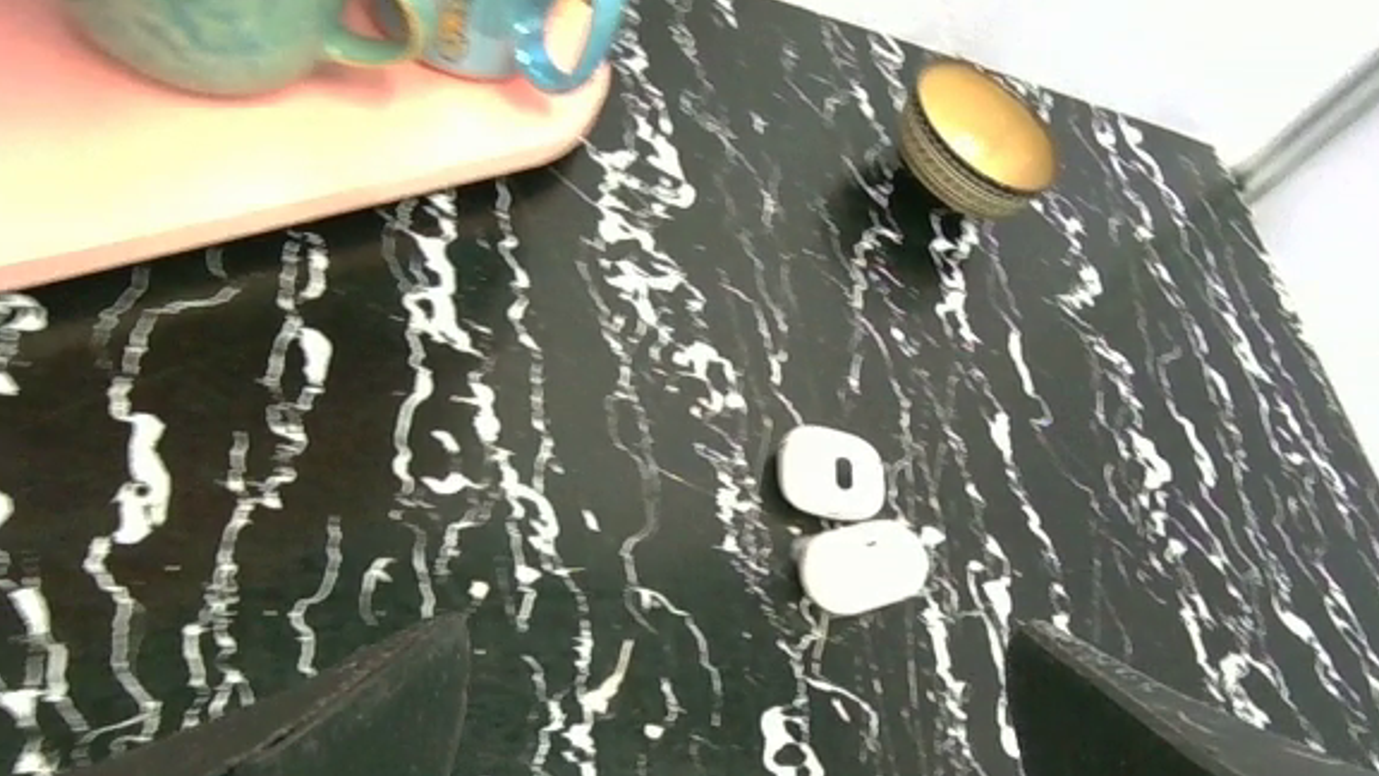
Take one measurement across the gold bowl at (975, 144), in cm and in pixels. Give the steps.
Actual size: about 10.0 cm
Opposite edges: (915, 84), (1030, 199)
Size in pixels = sqrt((1030 - 915)^2 + (199 - 84)^2) = 163 px
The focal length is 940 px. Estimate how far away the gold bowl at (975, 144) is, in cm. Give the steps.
Distance from the camera = focal length * actual size / size in pixels = 940 * 10.0 / 163 = 57.7 cm
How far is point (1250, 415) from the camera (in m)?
0.682
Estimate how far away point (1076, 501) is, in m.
0.555
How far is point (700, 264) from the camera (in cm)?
50.4
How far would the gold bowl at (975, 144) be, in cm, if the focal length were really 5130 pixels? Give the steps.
Distance from the camera = focal length * actual size / size in pixels = 5130 * 10.0 / 163 = 314.7 cm
